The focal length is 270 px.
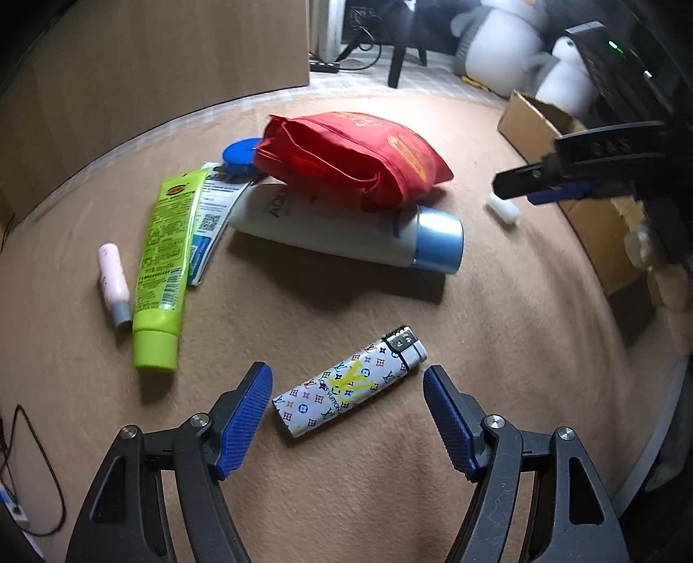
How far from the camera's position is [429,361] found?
5.63 inches

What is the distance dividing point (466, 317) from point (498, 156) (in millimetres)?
208

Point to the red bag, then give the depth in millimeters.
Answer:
(347, 160), 119 millimeters

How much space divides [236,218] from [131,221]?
11.7cm

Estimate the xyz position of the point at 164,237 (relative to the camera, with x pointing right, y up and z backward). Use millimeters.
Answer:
(-120, 37, -143)

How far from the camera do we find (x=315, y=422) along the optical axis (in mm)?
117

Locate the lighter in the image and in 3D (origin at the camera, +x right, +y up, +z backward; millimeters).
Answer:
(350, 383), at (1, -43, -124)

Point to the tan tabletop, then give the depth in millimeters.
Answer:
(498, 303), 161 millimeters

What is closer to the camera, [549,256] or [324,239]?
[324,239]

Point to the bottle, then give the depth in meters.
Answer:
(347, 225), 0.144 meters

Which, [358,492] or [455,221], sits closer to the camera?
[358,492]

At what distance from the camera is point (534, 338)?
153 millimetres

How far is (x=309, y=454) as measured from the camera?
119 mm

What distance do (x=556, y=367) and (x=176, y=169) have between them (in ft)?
1.169

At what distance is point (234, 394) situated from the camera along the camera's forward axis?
0.290ft

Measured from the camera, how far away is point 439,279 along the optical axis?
0.539 feet

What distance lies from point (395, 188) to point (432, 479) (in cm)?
15.4

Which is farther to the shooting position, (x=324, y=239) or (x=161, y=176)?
(x=161, y=176)

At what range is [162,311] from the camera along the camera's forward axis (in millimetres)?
119

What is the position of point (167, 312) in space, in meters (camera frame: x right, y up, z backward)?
(-0.097, -0.009, -0.121)

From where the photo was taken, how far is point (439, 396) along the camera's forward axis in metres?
0.094
